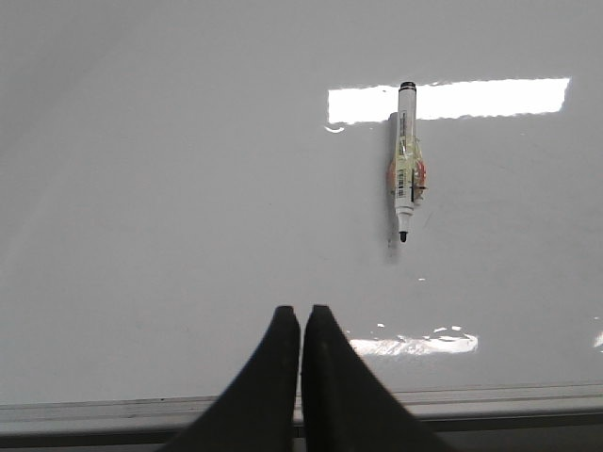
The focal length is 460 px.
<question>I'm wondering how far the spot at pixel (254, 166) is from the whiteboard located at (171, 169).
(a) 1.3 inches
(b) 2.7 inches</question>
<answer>b</answer>
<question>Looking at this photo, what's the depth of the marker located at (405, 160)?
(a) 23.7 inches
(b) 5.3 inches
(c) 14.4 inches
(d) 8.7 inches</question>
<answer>c</answer>
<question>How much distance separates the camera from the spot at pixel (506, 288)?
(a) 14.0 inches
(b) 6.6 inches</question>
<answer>a</answer>
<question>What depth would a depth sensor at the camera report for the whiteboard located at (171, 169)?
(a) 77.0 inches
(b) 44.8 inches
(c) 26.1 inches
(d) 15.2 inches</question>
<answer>d</answer>
